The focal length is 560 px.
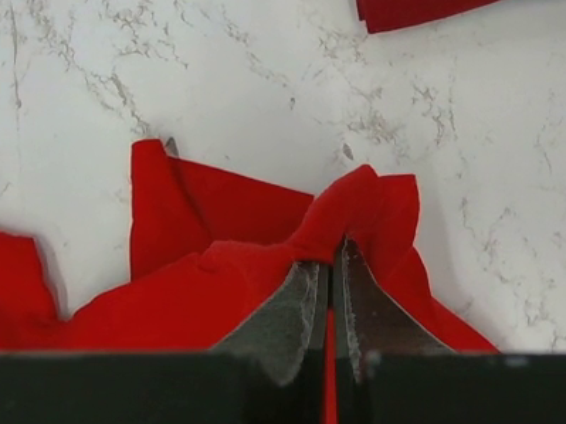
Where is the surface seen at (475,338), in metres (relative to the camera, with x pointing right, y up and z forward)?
(0.128, -0.084, 0.362)

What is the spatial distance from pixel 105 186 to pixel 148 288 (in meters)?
0.088

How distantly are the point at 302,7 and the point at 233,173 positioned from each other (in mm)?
139

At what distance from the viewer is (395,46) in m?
0.408

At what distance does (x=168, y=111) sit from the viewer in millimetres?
419

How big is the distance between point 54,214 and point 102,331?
9.6 centimetres

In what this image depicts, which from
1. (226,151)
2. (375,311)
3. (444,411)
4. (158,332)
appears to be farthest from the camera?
(226,151)

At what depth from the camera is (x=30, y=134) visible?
42.7 centimetres

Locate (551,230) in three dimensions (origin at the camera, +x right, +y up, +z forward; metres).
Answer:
(0.192, -0.014, 0.382)

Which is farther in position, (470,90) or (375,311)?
(470,90)

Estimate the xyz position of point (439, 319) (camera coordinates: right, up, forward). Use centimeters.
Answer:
(10.4, -7.1, 36.4)

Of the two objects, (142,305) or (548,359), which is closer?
(548,359)

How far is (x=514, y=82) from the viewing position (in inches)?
15.59

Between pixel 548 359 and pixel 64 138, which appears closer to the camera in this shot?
pixel 548 359

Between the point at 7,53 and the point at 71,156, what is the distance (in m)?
0.099

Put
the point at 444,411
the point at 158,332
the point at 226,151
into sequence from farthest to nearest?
1. the point at 226,151
2. the point at 158,332
3. the point at 444,411

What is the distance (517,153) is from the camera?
1.279ft

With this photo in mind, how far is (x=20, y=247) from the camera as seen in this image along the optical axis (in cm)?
40.6

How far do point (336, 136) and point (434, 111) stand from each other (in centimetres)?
7.5

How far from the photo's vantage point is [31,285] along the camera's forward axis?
401 mm

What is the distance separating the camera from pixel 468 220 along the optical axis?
15.29 inches

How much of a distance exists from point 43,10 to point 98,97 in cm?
8.6

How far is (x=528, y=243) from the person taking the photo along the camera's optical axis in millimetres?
382
